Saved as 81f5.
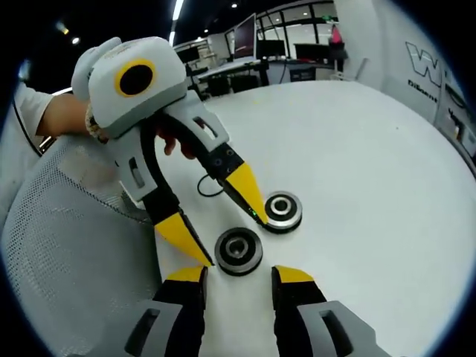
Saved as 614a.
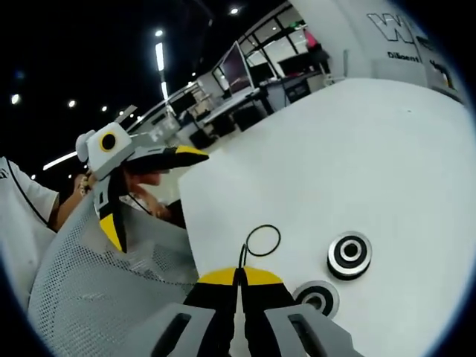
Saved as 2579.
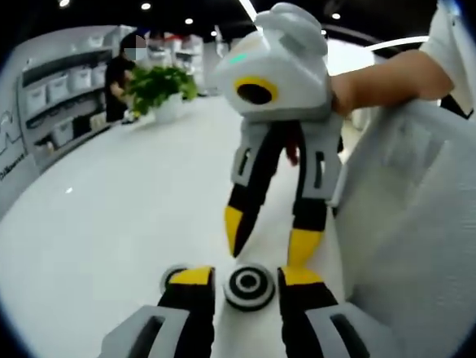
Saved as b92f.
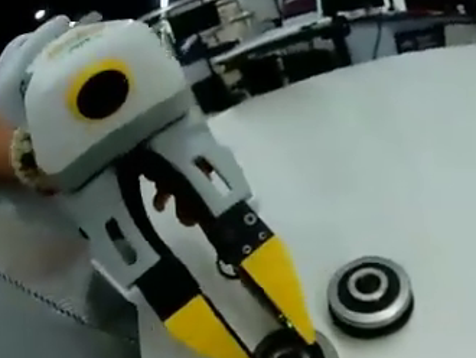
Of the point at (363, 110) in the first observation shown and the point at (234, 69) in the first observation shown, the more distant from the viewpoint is the point at (234, 69) in the first observation shown.
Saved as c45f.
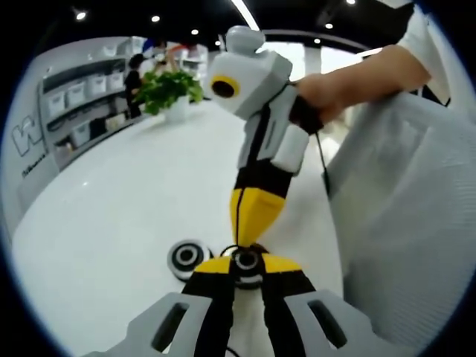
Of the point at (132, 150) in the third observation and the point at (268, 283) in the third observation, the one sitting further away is the point at (132, 150) in the third observation.
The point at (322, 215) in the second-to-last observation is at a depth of 0.217 meters.
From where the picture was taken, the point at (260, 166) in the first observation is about 0.216 meters away.
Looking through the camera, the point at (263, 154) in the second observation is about 0.342 meters away.
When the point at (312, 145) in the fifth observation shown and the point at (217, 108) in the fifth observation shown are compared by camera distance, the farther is the point at (217, 108) in the fifth observation shown.
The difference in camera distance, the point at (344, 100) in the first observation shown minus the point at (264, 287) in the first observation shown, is 0.253 meters.
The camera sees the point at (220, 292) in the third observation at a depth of 0.130 meters.
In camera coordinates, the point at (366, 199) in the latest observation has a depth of 0.163 meters.
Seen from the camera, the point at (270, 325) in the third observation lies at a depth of 0.100 meters.
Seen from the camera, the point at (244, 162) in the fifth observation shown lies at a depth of 0.150 meters.
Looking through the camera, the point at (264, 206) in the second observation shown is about 0.220 meters away.
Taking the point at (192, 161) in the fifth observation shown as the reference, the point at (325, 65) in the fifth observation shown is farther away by 3.037 meters.
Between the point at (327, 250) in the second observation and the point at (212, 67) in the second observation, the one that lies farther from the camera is the point at (212, 67) in the second observation.
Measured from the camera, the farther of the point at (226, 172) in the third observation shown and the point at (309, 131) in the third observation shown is the point at (226, 172) in the third observation shown.
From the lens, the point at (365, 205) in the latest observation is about 0.163 meters away.
